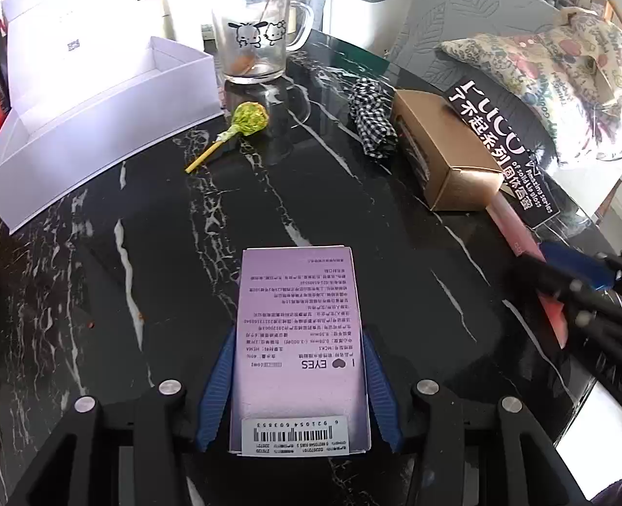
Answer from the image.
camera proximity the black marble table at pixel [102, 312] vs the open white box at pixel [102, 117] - the black marble table
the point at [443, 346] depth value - 128 mm
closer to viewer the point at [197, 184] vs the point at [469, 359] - the point at [469, 359]
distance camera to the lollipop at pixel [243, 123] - 202 mm
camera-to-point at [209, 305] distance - 136 mm
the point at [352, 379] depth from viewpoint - 103 mm
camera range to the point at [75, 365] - 109 mm
